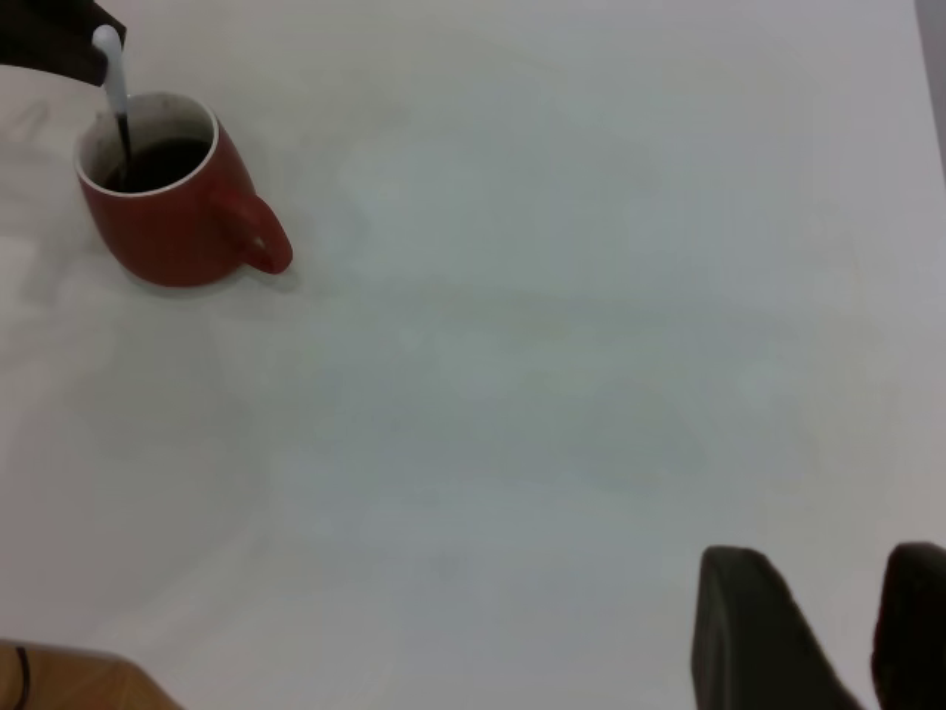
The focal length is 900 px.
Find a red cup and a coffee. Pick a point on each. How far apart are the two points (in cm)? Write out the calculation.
Red cup: at (188, 232), depth ≈ 52.9 cm
Coffee: at (166, 161), depth ≈ 56.0 cm
Difference across the image ≈ 5.3 cm
Depth difference = 56.0 − 52.9 = 3.1 cm
Distance = √(difference across the image² + depth difference²) = √(5.3² + 3.1²) = 6.1 cm
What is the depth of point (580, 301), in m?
0.578
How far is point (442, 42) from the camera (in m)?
0.688
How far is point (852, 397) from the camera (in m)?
0.548
